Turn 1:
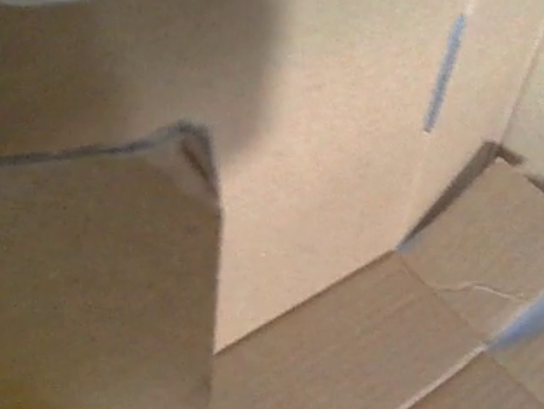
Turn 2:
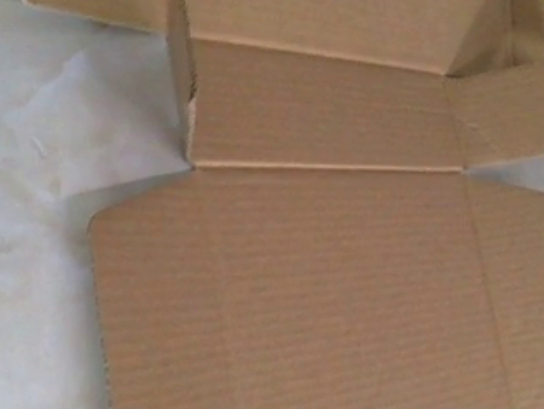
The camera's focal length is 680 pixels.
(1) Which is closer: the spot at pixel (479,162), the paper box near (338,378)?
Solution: paper box near (338,378)
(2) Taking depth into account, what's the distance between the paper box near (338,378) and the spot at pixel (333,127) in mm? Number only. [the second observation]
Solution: 101
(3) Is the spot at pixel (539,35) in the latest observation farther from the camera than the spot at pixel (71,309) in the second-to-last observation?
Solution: Yes
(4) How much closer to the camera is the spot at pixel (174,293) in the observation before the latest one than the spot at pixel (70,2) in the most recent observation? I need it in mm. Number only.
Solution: 144
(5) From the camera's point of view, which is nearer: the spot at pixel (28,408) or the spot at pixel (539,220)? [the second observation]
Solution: spot at pixel (28,408)
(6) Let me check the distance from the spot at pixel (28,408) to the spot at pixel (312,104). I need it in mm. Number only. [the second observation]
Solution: 159
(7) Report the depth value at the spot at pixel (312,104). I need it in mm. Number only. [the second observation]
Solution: 279
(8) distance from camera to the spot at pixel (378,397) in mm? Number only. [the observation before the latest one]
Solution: 213
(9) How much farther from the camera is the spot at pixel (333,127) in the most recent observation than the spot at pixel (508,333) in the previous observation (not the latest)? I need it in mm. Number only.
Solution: 44
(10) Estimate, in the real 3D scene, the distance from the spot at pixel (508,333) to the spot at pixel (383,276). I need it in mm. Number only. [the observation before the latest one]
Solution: 47
